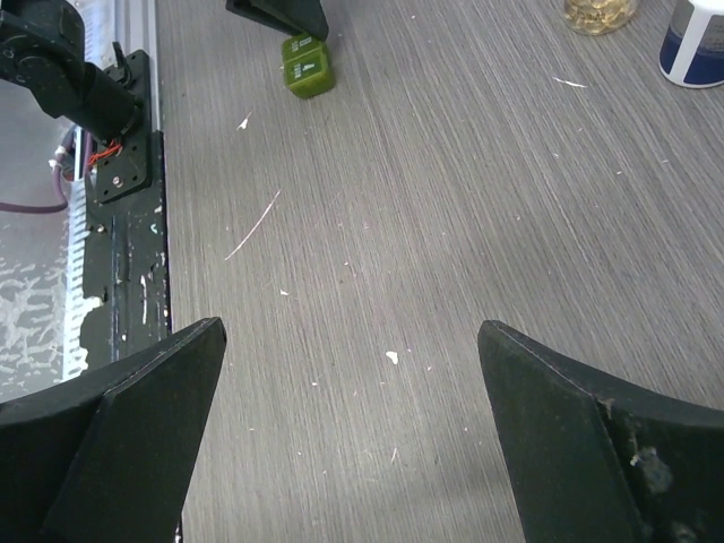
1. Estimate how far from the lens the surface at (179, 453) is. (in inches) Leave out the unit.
5
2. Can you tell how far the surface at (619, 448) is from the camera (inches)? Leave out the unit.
3
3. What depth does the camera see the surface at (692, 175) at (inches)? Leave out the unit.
11
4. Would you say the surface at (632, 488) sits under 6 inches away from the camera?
Yes.
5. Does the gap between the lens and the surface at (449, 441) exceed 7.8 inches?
Yes.
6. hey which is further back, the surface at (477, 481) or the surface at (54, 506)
surface at (477, 481)
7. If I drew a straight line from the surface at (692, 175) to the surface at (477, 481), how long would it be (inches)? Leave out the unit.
9
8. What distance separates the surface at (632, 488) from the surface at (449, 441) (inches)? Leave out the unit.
9
